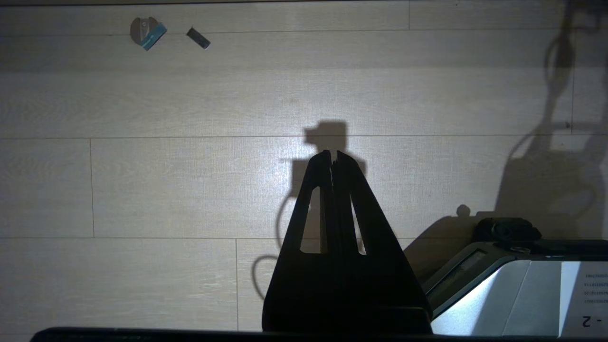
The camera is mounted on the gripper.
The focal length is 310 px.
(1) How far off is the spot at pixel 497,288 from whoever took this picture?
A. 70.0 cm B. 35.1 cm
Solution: B. 35.1 cm
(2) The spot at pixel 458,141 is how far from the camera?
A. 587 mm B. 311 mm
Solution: A. 587 mm
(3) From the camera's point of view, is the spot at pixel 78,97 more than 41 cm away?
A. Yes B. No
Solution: A. Yes
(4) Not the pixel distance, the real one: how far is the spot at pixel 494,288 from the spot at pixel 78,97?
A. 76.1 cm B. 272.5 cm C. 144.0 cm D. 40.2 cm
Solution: A. 76.1 cm
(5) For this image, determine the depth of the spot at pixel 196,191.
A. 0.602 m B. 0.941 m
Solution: A. 0.602 m
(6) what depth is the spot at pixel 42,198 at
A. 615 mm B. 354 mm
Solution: A. 615 mm
